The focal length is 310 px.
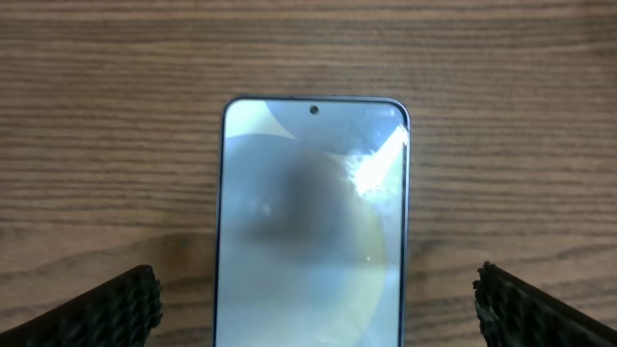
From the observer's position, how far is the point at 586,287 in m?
0.13

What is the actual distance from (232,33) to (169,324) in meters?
0.13

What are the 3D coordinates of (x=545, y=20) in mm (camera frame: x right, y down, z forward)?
(100, -65, 132)

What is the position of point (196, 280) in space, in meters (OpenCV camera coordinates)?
(-0.047, 0.044, 0.131)

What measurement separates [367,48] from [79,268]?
15.5cm

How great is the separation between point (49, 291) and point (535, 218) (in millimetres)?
207

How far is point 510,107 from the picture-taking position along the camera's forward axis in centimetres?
13.1

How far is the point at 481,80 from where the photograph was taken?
13.2cm

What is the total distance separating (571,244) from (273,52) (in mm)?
148

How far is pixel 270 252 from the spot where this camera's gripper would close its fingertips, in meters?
0.03

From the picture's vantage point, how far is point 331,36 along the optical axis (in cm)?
13.4

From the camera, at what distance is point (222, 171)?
0.407 ft

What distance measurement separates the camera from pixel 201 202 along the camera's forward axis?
13.2 centimetres

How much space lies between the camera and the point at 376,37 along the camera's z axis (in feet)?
0.44

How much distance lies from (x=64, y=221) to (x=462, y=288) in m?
0.17

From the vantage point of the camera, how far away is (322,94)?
5.21 inches

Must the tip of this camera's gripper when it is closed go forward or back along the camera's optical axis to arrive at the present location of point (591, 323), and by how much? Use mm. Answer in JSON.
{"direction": "back", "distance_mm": 32}

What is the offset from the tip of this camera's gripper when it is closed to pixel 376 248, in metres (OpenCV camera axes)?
(0.027, -0.005, 0.025)

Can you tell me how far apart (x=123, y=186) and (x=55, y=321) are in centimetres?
8.2

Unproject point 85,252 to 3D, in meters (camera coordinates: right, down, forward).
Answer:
(-0.096, 0.033, 0.133)

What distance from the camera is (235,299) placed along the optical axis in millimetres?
120

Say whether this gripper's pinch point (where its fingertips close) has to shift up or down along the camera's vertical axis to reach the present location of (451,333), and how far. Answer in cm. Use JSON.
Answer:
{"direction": "down", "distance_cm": 3.2}
